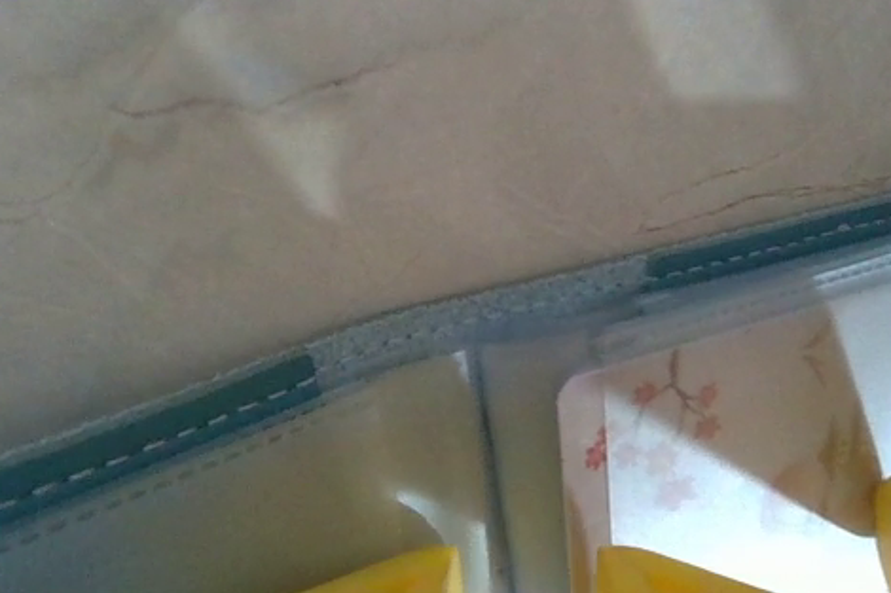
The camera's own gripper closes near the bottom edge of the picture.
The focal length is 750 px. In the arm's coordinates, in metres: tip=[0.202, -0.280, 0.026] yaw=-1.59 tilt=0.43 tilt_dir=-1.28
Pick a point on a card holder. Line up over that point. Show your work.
Card holder: pixel (387, 438)
Spot straight below the gripper: (523, 578)
Gap right in the image: about -0.014 m
Gap up in the image: about 0.022 m
Image right, in the arm's axes = (cos(yaw), sin(yaw)) = (cos(-1.59), sin(-1.59)) = (-0.019, -1.000)
Image up, in the arm's axes = (-sin(yaw), cos(yaw)) = (1.000, -0.019)
Move = gap right * image right + gap up * image up = -0.014 * (-0.019, -1.000) + 0.022 * (1.000, -0.019) = (0.022, 0.014) m
Goal = tip + move = (0.202, -0.280) + (0.022, 0.014) = (0.224, -0.266) m
Distance to move = sqrt(0.022^2 + 0.014^2) = 0.026 m
Already lined up (within 0.02 m)? 0.026 >= 0.02, so no
